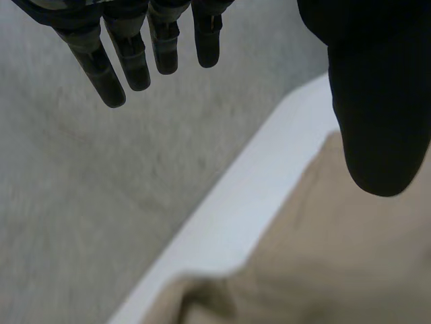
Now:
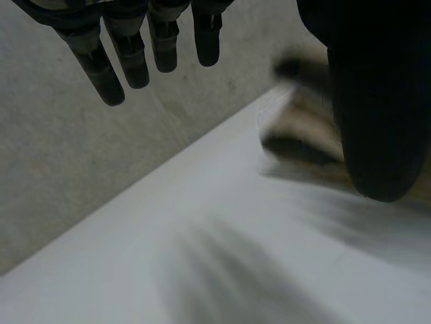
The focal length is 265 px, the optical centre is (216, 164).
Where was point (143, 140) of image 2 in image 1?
[122, 250]
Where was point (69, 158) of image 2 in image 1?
[40, 301]
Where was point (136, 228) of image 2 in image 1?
out of view
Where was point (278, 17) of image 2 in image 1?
[227, 87]
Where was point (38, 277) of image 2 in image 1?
out of view
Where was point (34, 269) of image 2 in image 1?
out of view
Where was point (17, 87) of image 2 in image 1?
out of view
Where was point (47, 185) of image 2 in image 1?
out of view
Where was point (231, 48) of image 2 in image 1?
[191, 127]
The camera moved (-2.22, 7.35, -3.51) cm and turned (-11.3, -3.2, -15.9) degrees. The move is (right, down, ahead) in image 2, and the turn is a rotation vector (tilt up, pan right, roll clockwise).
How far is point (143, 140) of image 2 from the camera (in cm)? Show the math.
In image 1: (122, 250)
Lens distortion: small
With the camera's turn undone = (122, 250) rotated by (11.3, 3.2, 15.9) degrees = (129, 169)
Disparity in y = 169 − 140 = 29 px
Pixels from centre = 169 − 164 = 5 px
Depth = (focal length × move down − pixels from centre × move ahead) ÷ disparity = (265 × 7.35 − 5 × (-3.51)) ÷ 29 = (1947.75 − (-17.55)) ÷ 29 = 1965.3 ÷ 29 = 67.8 cm
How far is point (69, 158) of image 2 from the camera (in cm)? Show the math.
In image 1: (40, 301)
Lens distortion: small
With the camera's turn undone = (40, 301) rotated by (11.3, 3.2, 15.9) degrees = (49, 192)
Disparity in y = 192 − 158 = 34 px
Pixels from centre = 192 − 164 = 28 px
Depth = (focal length × move down − pixels from centre × move ahead) ÷ disparity = (265 × 7.35 − 28 × (-3.51)) ÷ 34 = (1947.75 − (-98.28)) ÷ 34 = 2046.03 ÷ 34 = 60.2 cm
